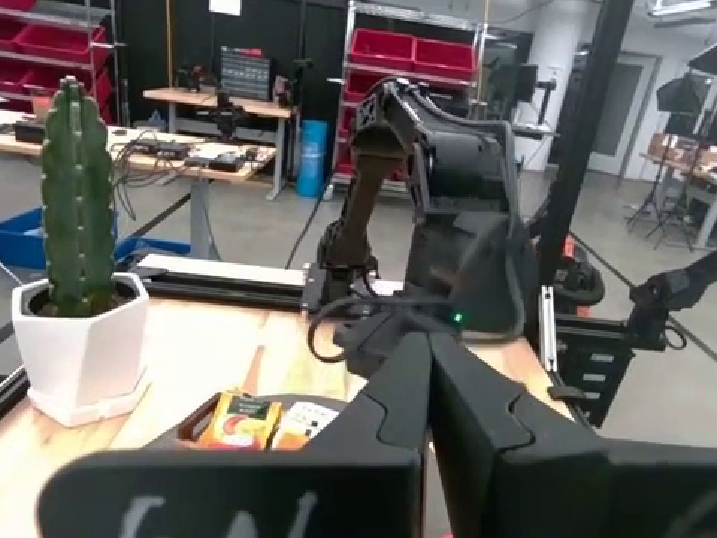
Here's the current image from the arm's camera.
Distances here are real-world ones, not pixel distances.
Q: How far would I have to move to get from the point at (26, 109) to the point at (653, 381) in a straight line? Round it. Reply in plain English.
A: The real-world distance between the point at (26, 109) and the point at (653, 381) is approximately 358 cm.
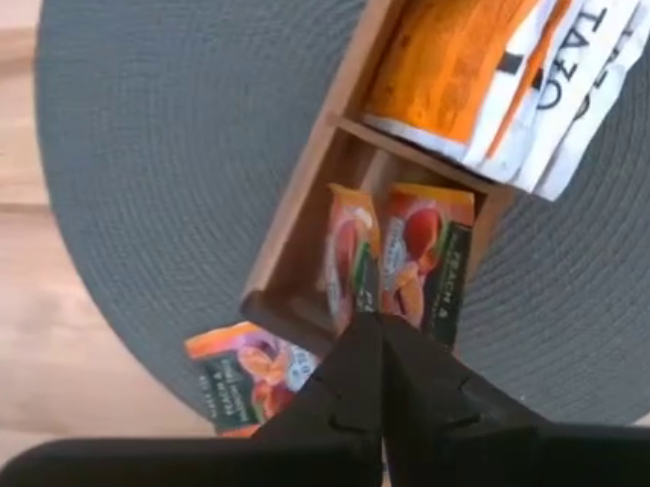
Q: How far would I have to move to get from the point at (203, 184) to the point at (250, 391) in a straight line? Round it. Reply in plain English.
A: The real-world distance between the point at (203, 184) and the point at (250, 391) is approximately 11 cm.
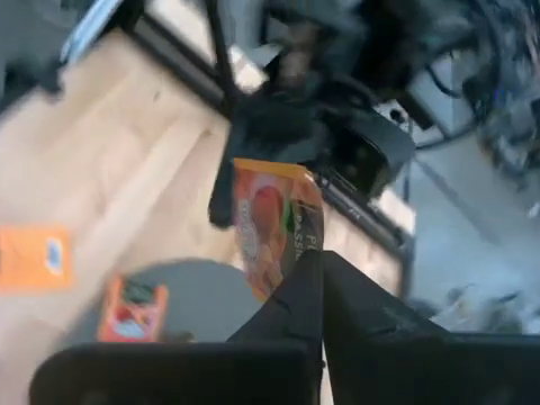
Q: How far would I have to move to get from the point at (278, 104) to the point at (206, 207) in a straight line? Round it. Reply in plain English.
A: The real-world distance between the point at (278, 104) and the point at (206, 207) is approximately 35 cm.
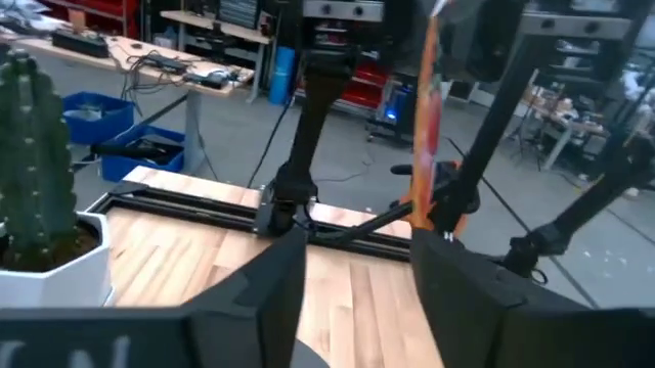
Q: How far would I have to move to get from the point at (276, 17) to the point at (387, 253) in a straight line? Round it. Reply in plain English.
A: The real-world distance between the point at (276, 17) and the point at (387, 253) is approximately 420 cm.
